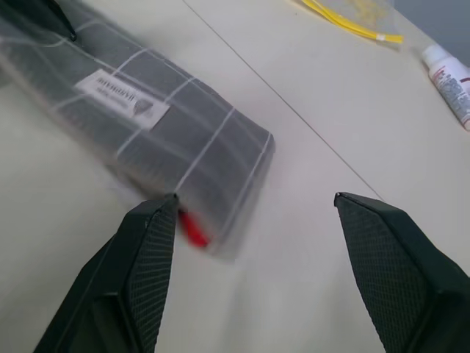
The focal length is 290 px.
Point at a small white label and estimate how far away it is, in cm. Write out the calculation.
Position in the image: (128, 101)
Edge pixels: (84, 78), (160, 119)
Size in the image = sqrt((160 - 84)^2 + (119 - 78)^2) = 86 px
Physical size ≈ 5.1 cm
Distance = focal length * physical size / size in the image = 290 * 5.1 / 86 = 17.2 cm
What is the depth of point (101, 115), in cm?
16.9
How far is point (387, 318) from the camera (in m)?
0.070
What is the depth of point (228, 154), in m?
0.204
